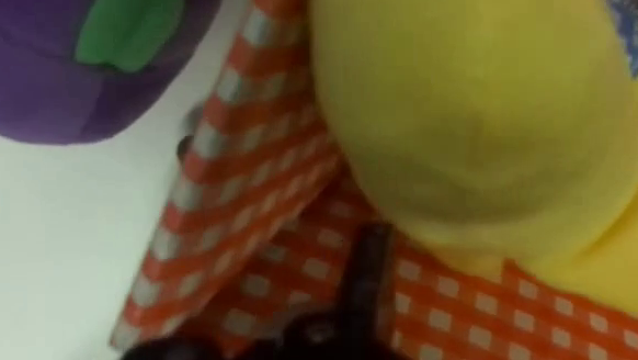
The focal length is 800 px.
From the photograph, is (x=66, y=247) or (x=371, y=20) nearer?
(x=371, y=20)

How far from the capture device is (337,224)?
0.668ft

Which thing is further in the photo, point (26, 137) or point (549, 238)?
point (26, 137)

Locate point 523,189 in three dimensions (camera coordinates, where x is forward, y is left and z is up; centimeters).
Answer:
(12.2, -3.2, -0.2)

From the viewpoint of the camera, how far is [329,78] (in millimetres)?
124

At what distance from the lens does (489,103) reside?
110mm

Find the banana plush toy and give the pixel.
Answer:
(469, 47)

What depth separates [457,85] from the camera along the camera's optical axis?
10.9 cm

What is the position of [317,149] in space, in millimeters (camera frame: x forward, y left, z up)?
(180, 0, 7)

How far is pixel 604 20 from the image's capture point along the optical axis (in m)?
0.116

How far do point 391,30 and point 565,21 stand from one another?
0.025 meters

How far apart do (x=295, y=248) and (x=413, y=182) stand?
7.3 centimetres

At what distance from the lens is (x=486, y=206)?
0.126 meters

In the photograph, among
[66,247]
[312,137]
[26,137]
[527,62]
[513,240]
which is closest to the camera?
[527,62]

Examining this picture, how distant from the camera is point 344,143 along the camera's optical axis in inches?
5.20

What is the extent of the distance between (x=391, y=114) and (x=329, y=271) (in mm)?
83

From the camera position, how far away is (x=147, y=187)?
0.851 ft

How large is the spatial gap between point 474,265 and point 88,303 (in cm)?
14.7
